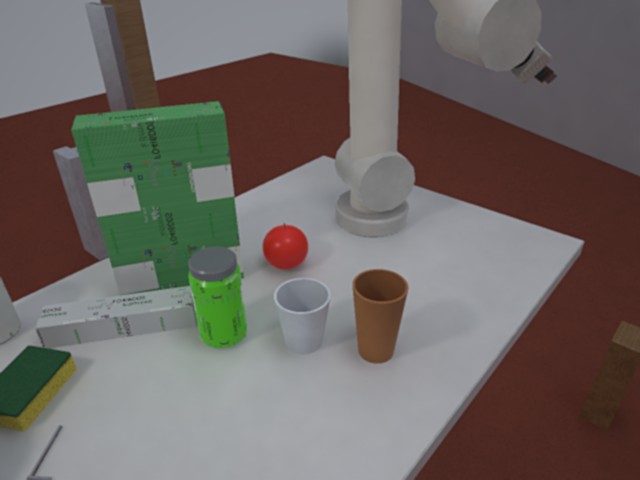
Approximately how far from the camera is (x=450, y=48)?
2.488 feet

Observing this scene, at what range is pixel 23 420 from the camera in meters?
0.541

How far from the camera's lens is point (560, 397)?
5.635ft

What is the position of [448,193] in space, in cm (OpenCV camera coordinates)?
(78.5, -28.4, 301.8)

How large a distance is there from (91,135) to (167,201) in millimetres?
126

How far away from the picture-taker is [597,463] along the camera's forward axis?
150.7 centimetres

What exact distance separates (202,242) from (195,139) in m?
0.157

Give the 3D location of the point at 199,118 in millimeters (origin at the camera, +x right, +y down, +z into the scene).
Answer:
(-154, -155, 630)

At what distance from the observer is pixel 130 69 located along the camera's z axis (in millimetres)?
2738

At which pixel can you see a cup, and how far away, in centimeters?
(378, 315), 57.2 centimeters

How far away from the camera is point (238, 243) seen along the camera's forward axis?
2.438 feet

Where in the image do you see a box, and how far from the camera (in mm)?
[116,317], 651 mm

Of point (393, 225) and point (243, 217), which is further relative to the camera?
point (243, 217)

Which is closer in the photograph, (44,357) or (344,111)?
(44,357)

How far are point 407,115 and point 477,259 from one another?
11.937 ft

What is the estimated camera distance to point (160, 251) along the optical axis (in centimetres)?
71.1

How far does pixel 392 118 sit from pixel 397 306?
13.97 inches

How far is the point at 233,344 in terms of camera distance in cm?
64.7
